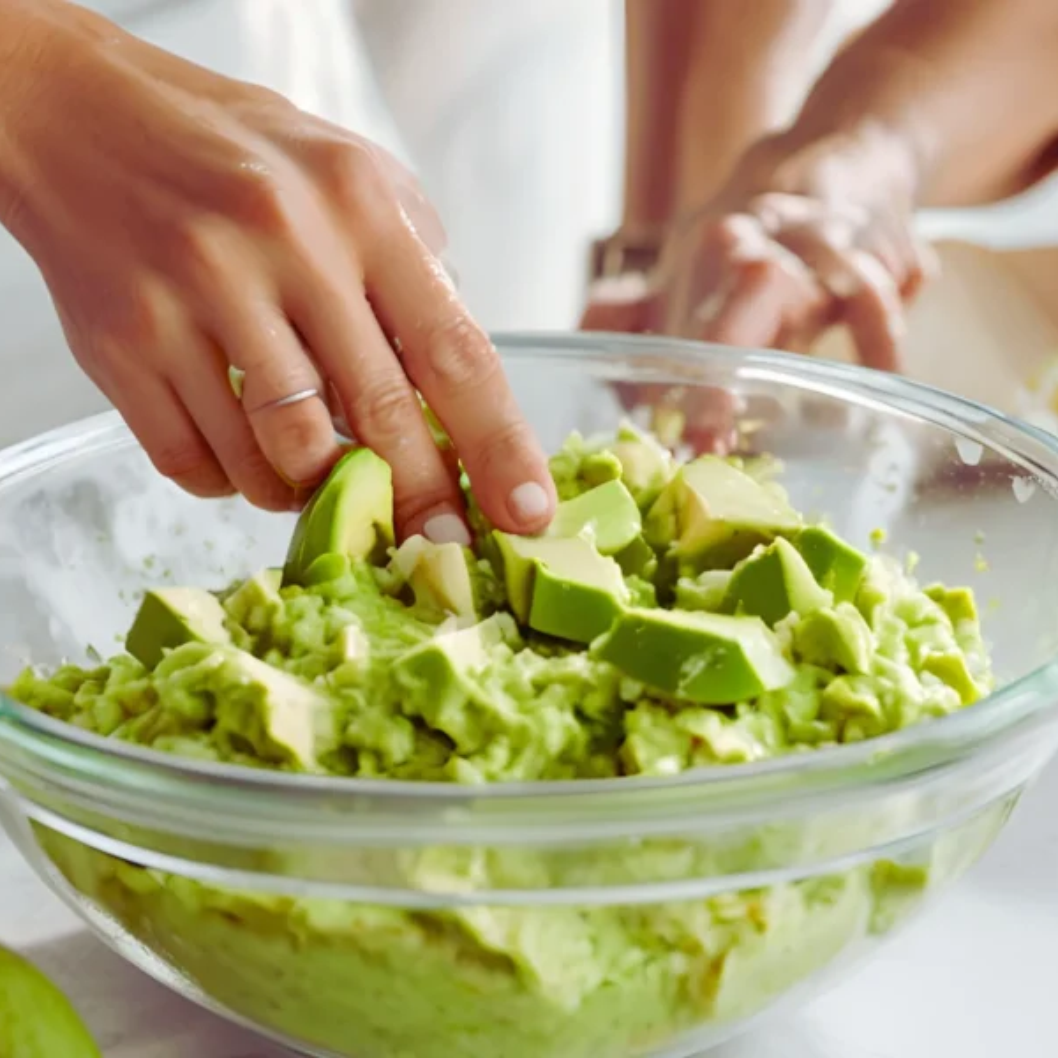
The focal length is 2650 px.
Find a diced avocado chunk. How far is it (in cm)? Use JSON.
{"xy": [695, 655], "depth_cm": 47.1}
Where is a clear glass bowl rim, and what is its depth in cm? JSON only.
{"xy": [573, 792], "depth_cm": 44.0}
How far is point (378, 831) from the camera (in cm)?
44.6
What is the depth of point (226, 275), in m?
0.511
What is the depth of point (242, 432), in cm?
52.8
